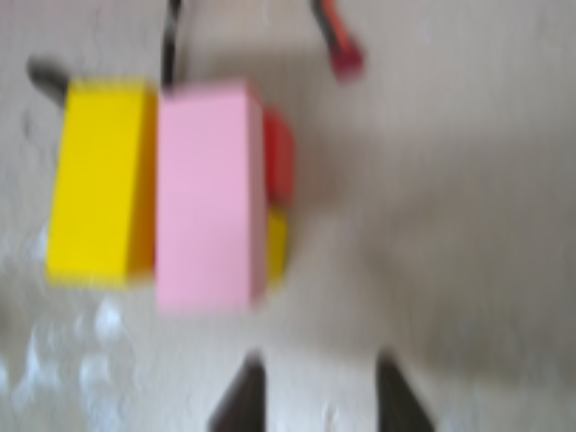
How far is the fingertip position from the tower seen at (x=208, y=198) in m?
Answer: 0.056 meters
